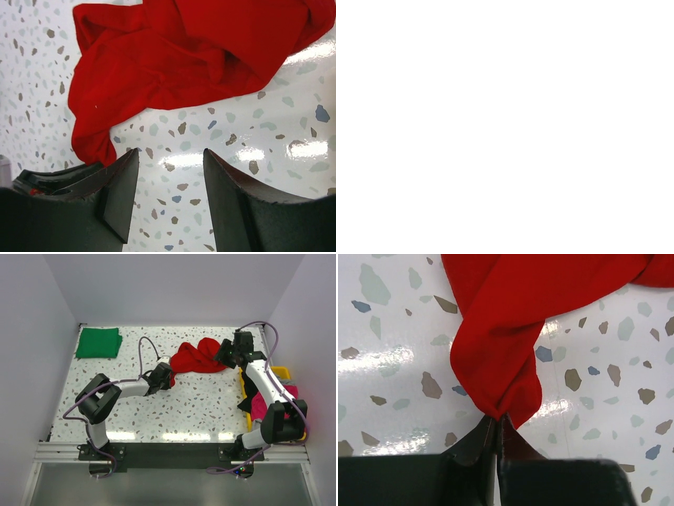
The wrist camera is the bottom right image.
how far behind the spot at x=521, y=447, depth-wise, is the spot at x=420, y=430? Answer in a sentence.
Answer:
The range offset of the spot at x=420, y=430 beyond the spot at x=521, y=447 is 64 mm.
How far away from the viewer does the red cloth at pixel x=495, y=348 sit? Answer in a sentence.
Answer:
The red cloth at pixel x=495, y=348 lies at roughly 144 mm from the camera.
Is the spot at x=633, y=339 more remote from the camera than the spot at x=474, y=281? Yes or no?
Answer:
Yes.
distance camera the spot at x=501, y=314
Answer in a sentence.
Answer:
In this image, the depth of the spot at x=501, y=314 is roughly 138 mm.
